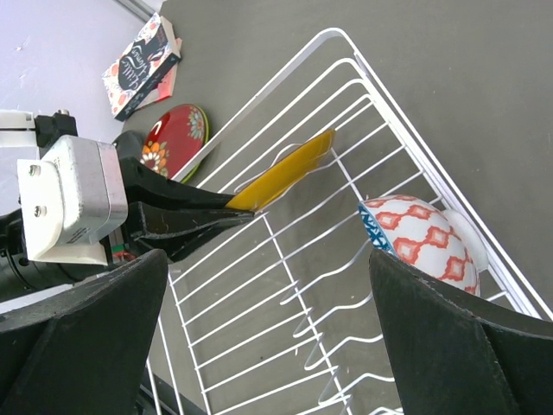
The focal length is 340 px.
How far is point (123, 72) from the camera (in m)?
0.716
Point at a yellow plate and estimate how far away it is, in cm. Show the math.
Location: (304, 160)
Opposite edges: (239, 209), (334, 136)
Apparent span = sqrt((334 - 239)**2 + (209 - 136)**2) = 120 px
Real span ~ 10.5 cm
Distance = focal length * real span / apparent span = 340 * 10.5 / 120 = 29.8 cm
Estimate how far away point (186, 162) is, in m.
0.550
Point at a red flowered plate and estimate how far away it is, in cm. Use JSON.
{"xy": [179, 134], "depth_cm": 58.0}
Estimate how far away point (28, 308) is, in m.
0.084
